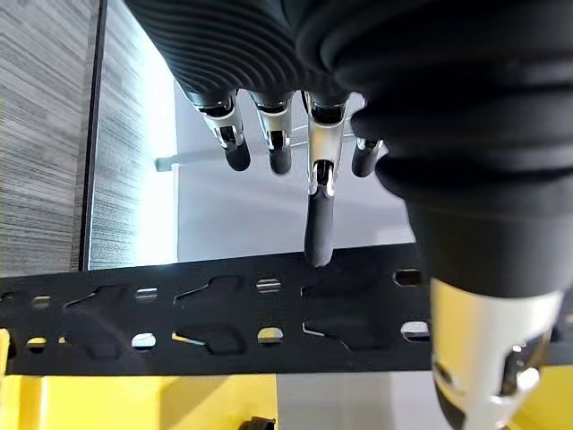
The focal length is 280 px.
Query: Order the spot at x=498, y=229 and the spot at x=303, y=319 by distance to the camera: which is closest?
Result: The spot at x=498, y=229.
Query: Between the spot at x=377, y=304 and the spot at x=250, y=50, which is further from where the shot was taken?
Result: The spot at x=377, y=304 is the more distant one.
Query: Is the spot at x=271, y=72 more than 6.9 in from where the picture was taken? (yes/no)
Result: No
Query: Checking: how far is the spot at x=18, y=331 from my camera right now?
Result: About 6.2 in.
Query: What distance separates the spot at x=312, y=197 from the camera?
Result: The camera is 5.3 in from the spot at x=312, y=197.
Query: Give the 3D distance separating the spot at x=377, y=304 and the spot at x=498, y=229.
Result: Roughly 3.1 in in a straight line.
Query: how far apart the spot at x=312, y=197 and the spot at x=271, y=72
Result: They're about 2.4 in apart.
